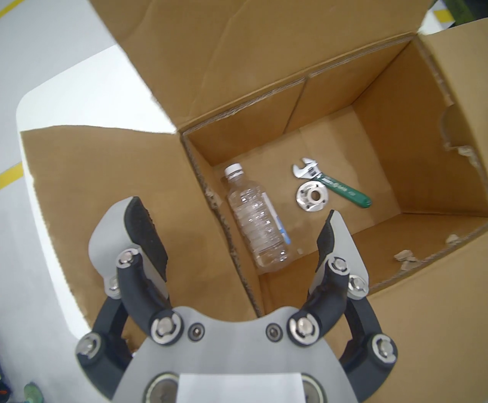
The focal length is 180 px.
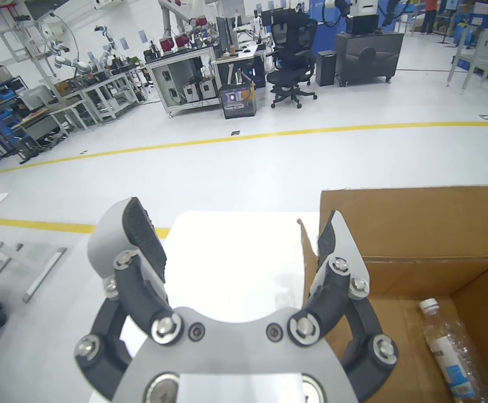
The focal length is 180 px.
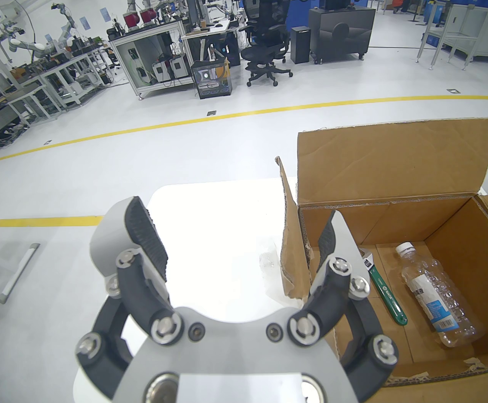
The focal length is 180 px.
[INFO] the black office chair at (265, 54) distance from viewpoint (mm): 2447
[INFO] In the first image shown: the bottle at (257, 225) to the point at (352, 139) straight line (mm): 253
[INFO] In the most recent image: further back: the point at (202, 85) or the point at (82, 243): point at (202, 85)
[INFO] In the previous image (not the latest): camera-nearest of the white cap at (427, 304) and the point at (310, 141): white cap at (427, 304)
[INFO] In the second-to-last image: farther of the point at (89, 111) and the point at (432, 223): point at (89, 111)
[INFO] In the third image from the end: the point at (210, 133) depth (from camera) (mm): 222
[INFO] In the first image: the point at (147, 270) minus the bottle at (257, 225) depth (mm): -203
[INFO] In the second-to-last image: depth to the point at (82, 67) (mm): 3190
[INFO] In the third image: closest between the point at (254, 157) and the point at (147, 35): point at (254, 157)
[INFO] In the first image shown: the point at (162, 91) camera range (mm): 149
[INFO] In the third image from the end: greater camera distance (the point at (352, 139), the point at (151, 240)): point at (352, 139)
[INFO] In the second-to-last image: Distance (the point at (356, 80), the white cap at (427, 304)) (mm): 3617
